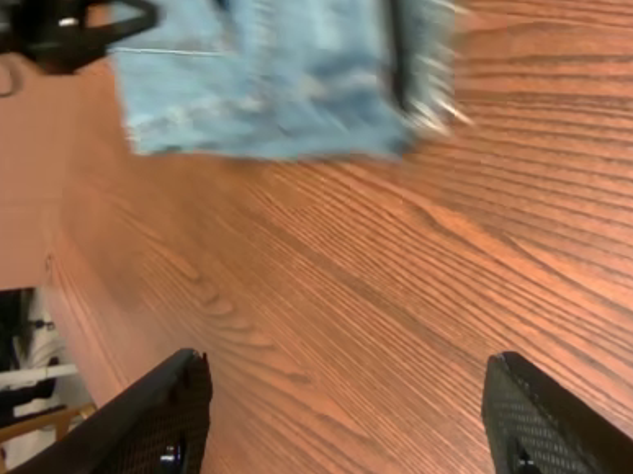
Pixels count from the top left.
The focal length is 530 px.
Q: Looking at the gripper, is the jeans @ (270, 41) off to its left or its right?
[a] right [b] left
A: b
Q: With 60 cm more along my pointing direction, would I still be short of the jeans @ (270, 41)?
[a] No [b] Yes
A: a
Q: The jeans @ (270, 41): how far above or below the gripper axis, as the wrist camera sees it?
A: 0.6 cm up.
